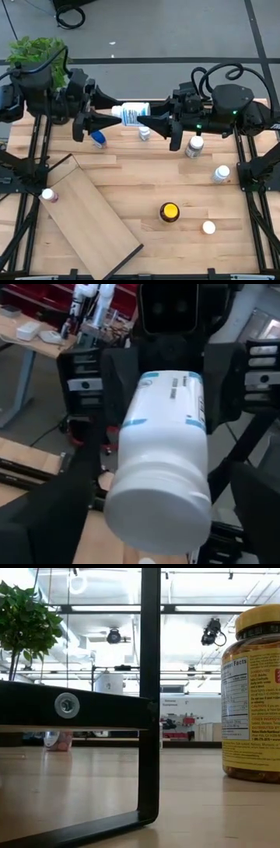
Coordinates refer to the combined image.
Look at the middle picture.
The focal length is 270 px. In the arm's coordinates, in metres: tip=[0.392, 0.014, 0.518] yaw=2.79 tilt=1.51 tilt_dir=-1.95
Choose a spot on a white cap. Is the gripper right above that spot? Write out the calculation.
White cap: pixel (159, 500)
Going straight down, the gripper lands at: (164, 475)
Offset right in the picture ~ -0.004 m
Offset up in the picture ~ -0.020 m
Picture right, in the arm's axes = (cos(yaw), sin(yaw)) = (cos(2.79), sin(2.79)) = (-0.939, 0.344)
Picture up, in the arm's axes = (-sin(yaw), cos(yaw)) = (-0.344, -0.939)
Move = offset right * picture right + offset up * picture up = -0.004 * (-0.939, 0.344) + (-0.020) * (-0.344, -0.939) = (0.011, 0.017) m
Goal = tip + move = (0.392, 0.014) + (0.011, 0.017) = (0.403, 0.031) m
Length of the move = sqrt(0.011**2 + 0.017**2) = 0.02025 m
Lined up (within 0.02 m)? 0.02025 >= 0.02, so no
